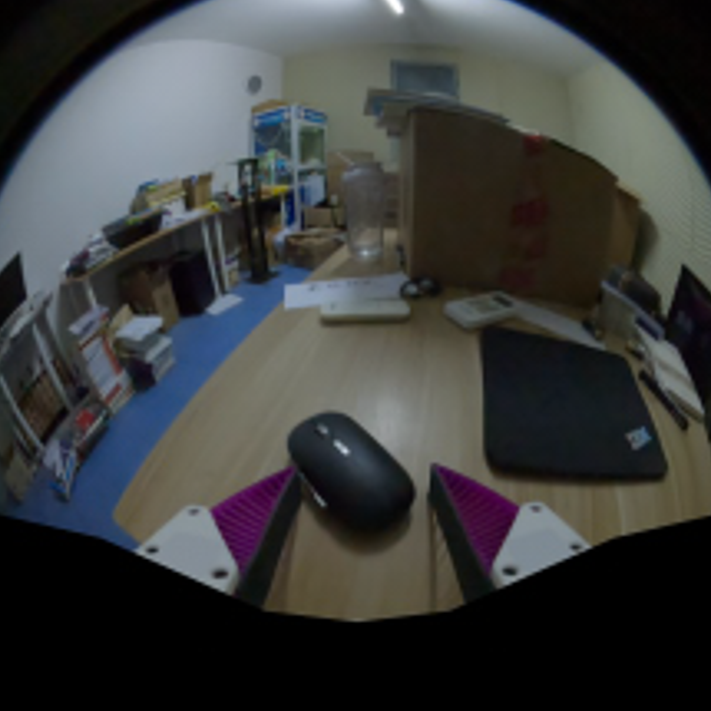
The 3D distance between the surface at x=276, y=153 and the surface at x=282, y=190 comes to 0.599 m.
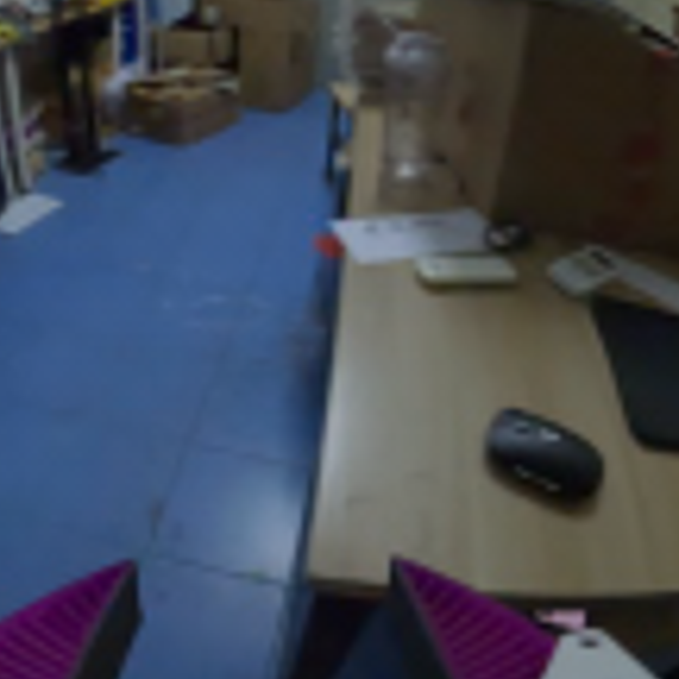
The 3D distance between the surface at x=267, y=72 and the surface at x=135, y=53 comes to 0.813 m.
